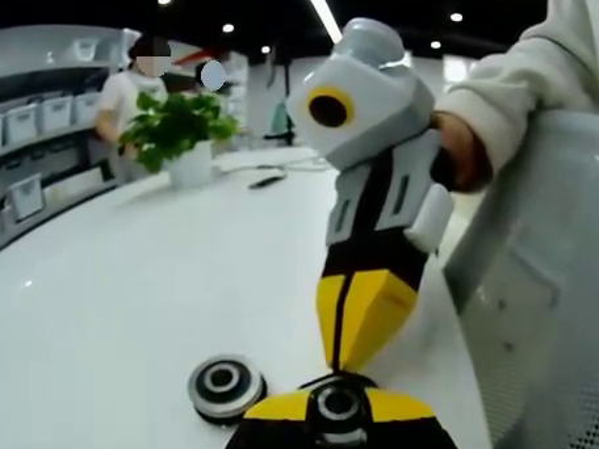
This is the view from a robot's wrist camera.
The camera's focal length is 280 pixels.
Input: Tell me the depth offset from the surface at (147, 302) to the surface at (434, 79).
Output: 145.3 inches
Input: Tell me the depth offset from the surface at (423, 348) to the surface at (304, 296).
Output: 2.8 inches
Input: Tell me the depth offset from the surface at (449, 210) to the surface at (159, 352).
Output: 1.9 inches
Input: What's the range from the camera to the surface at (361, 159)?
Output: 6.9 inches
